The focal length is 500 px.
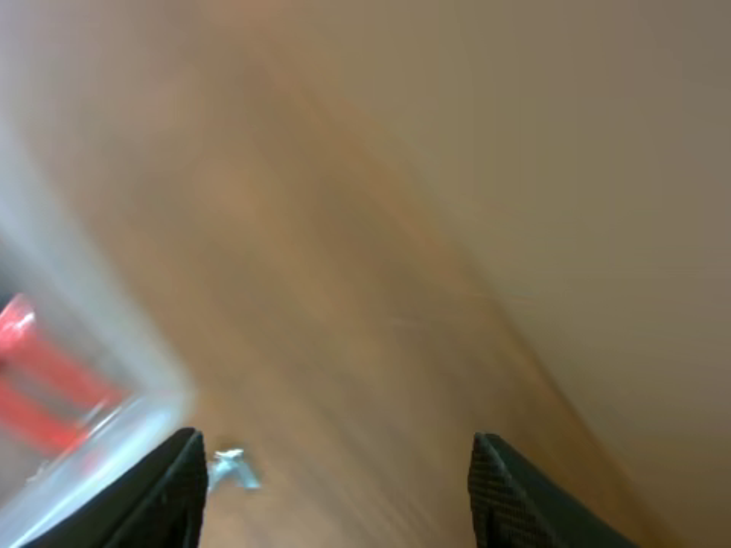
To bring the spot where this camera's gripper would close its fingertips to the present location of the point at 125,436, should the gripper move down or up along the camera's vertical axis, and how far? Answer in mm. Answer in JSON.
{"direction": "down", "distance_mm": 79}

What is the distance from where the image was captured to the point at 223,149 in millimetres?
413

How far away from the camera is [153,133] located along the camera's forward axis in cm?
38.2

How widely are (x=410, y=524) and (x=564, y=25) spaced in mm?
426

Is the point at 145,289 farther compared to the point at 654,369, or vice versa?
the point at 654,369

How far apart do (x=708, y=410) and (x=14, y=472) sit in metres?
0.58

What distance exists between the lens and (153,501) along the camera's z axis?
0.07 m

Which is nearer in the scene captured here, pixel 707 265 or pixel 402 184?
pixel 707 265

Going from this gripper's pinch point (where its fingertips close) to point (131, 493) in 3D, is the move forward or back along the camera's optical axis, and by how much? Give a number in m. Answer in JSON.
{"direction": "back", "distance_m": 0.030}

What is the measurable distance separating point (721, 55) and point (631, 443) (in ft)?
1.42

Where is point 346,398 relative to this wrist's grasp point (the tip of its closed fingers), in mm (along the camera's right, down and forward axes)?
(-12, 76, 344)

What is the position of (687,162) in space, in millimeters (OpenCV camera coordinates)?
(227, -79, 360)

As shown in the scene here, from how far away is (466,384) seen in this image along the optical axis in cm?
52.3

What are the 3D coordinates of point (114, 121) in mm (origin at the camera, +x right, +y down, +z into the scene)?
(-193, -118, 367)

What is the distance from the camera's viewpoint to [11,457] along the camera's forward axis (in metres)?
0.29

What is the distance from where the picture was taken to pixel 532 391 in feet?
1.89

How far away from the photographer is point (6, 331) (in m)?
0.30

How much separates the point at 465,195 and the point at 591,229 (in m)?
0.12

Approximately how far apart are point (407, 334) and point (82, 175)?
0.31 m

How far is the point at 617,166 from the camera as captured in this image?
390 mm

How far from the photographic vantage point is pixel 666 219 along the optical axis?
15.52 inches

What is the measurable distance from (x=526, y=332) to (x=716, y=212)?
23.8 centimetres

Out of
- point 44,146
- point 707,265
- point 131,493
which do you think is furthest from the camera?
point 707,265

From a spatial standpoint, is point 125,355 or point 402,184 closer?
point 125,355

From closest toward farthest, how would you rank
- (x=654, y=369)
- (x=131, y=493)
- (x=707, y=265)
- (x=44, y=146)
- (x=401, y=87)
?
1. (x=131, y=493)
2. (x=44, y=146)
3. (x=707, y=265)
4. (x=401, y=87)
5. (x=654, y=369)

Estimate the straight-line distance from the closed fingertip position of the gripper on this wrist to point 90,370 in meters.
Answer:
0.30

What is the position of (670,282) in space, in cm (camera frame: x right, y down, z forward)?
(25.4, 0.7, 42.5)
